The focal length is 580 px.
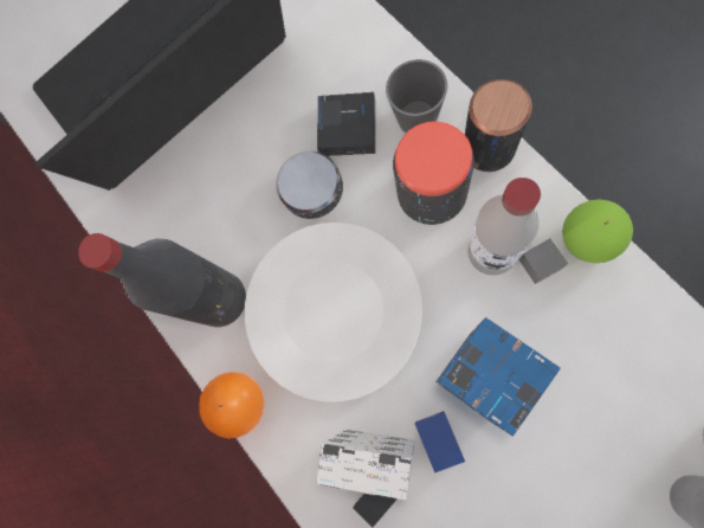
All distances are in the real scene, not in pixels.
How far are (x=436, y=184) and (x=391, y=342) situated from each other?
20.6cm

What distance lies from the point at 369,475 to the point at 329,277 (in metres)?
0.282

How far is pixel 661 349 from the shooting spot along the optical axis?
687 mm

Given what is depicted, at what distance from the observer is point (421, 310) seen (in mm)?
709

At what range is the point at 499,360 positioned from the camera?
1.685ft

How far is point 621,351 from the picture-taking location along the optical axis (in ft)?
2.271

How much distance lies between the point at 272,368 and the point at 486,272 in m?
0.289

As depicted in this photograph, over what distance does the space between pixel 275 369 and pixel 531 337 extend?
1.027 ft

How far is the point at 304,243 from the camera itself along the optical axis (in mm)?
749

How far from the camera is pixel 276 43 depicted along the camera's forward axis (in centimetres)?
80.9

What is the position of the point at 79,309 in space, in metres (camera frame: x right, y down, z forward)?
(-0.546, 0.092, 1.131)

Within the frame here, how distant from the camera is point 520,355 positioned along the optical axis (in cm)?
51.2

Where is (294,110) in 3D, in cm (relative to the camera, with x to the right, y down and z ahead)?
(-8.1, -21.3, 80.4)

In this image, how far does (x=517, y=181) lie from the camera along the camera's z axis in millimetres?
510

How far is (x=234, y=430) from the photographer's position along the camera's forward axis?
0.668 meters

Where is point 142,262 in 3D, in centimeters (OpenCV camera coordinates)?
(-19.2, -0.2, 52.2)
